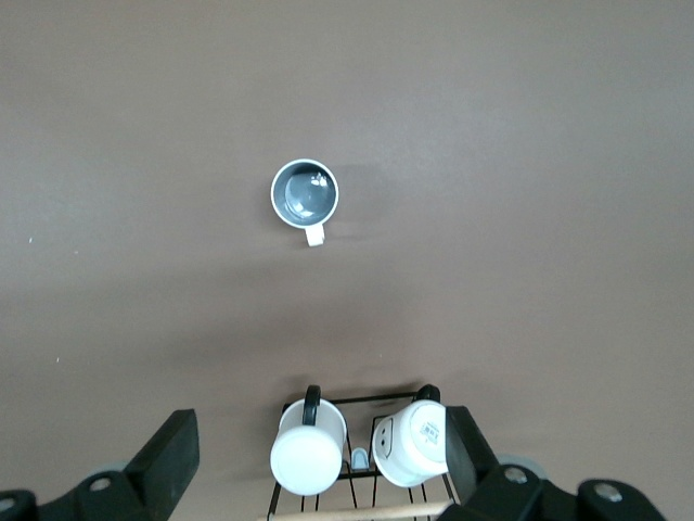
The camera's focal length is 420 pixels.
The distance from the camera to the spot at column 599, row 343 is 63.8 centimeters.
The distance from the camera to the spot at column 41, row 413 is 65.6 centimeters.
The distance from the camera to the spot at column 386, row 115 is 58.5 centimeters.
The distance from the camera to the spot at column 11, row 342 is 63.7 centimeters.
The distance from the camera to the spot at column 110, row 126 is 58.7 centimeters.
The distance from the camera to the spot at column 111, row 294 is 62.5 centimeters.
